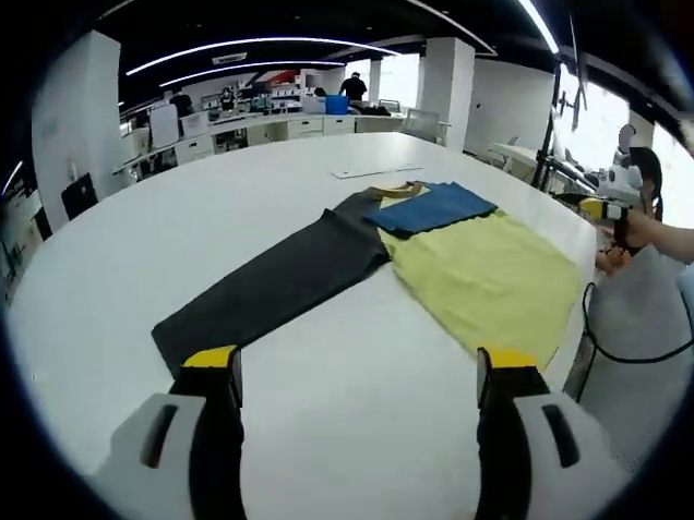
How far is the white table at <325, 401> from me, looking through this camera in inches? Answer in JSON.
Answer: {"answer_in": 6.4}
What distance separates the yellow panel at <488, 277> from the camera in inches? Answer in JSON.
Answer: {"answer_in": 10.6}
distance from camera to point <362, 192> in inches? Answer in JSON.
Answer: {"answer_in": 17.4}
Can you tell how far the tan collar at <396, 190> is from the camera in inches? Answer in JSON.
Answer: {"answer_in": 18.1}
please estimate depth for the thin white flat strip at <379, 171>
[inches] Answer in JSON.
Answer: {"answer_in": 22.8}
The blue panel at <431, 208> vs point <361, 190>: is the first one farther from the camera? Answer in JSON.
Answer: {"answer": false}
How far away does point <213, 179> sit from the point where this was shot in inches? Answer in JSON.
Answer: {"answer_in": 21.8}
